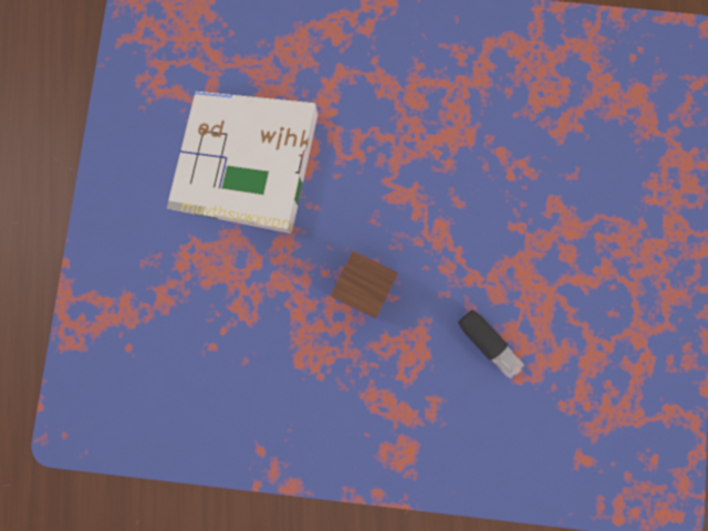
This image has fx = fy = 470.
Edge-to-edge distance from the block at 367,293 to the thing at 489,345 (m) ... 0.047 metres
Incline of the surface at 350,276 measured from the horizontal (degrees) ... 0 deg
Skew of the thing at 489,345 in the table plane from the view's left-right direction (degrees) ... 48 deg
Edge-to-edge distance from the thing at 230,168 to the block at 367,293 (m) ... 0.042 metres
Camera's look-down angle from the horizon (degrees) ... 84 deg
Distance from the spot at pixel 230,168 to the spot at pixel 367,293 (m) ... 0.119 metres
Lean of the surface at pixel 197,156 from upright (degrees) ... 78 deg
